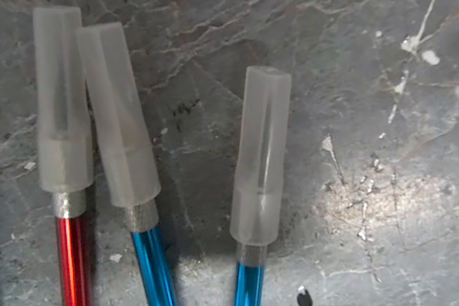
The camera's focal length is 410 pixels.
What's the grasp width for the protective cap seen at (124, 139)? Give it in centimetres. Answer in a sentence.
The true width of the protective cap seen at (124, 139) is 1.1 centimetres.

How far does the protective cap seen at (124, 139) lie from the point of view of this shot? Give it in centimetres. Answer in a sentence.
Relative to the camera, the protective cap seen at (124, 139) sits at a depth of 9.8 centimetres.

